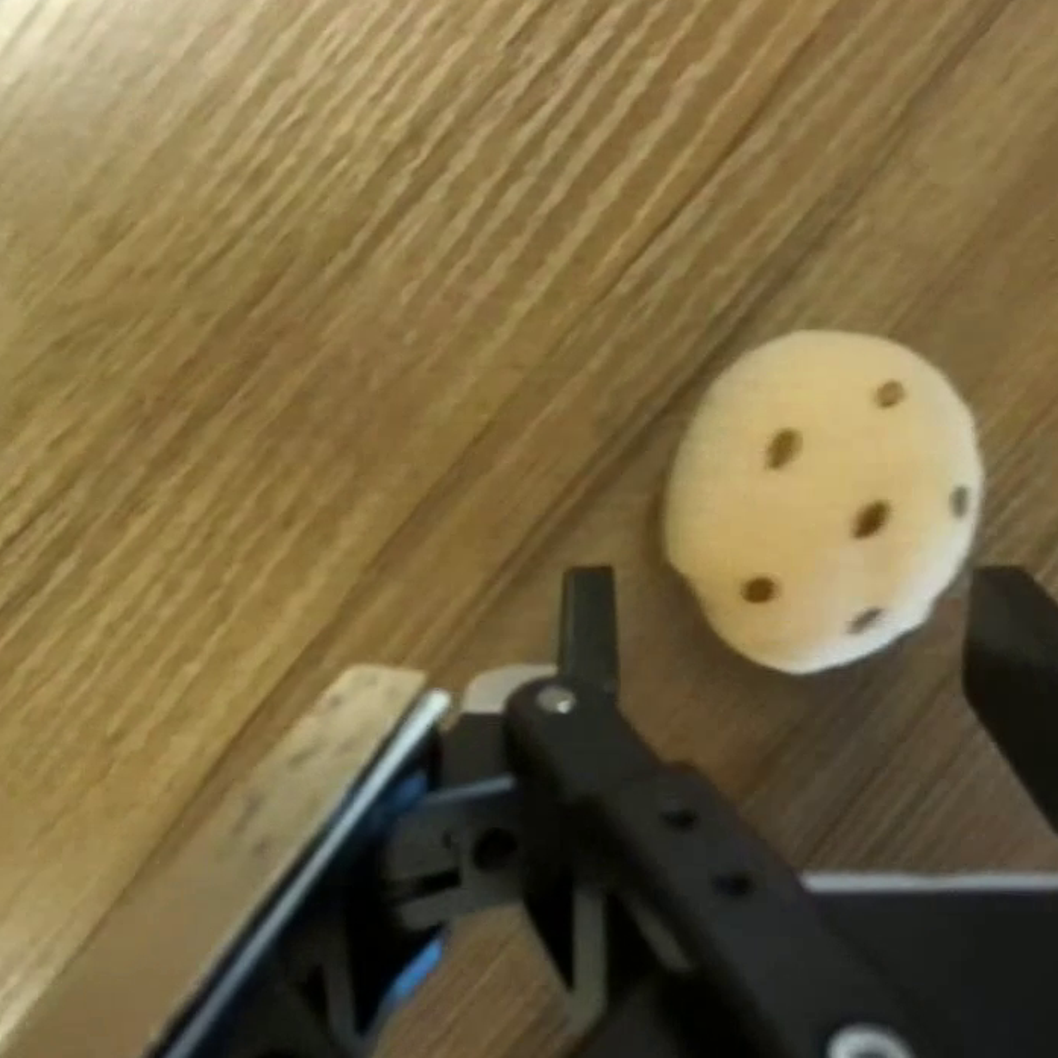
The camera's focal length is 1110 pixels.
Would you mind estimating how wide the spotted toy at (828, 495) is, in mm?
Maybe 49 mm.
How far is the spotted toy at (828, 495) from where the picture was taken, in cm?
Approximately 16.8 cm.
